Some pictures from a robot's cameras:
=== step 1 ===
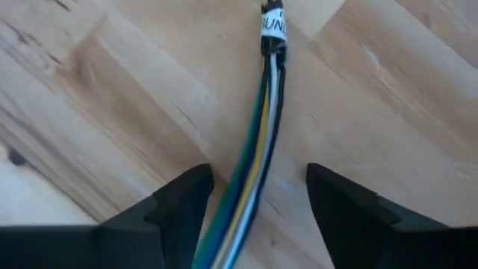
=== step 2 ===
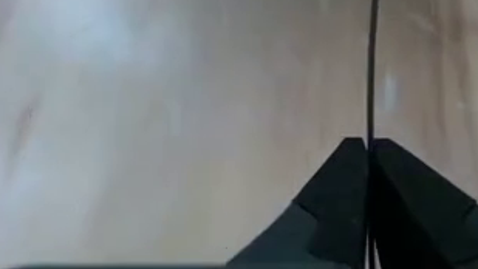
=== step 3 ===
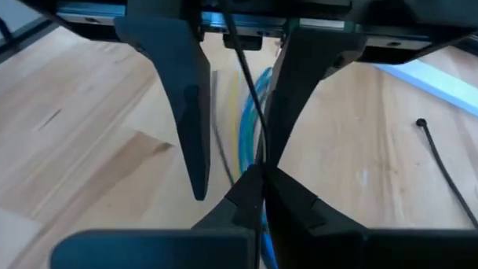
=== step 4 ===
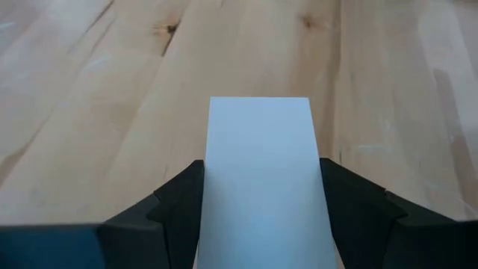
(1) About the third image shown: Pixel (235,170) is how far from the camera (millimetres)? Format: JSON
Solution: {"result_mm": 178}
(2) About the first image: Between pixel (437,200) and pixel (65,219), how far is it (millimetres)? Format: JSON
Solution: {"result_mm": 147}
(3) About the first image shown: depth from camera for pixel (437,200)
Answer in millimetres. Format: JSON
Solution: {"result_mm": 92}
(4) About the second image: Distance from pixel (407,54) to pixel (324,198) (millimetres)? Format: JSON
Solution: {"result_mm": 94}
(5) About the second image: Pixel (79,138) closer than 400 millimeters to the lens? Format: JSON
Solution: {"result": true}
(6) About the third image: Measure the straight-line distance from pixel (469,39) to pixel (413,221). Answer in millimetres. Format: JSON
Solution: {"result_mm": 395}
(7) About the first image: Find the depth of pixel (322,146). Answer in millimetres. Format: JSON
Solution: {"result_mm": 94}
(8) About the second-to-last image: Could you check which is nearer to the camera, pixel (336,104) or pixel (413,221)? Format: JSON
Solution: {"result": "pixel (413,221)"}
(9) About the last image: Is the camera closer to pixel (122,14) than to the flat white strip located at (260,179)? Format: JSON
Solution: {"result": false}
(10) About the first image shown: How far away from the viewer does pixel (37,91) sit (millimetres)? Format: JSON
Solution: {"result_mm": 100}
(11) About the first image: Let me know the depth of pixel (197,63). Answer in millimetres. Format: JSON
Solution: {"result_mm": 97}
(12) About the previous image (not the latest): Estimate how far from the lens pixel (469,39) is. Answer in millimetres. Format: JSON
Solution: {"result_mm": 410}
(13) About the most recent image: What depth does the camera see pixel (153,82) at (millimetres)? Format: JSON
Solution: {"result_mm": 159}
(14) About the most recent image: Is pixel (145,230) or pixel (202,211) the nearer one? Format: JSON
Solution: {"result": "pixel (145,230)"}
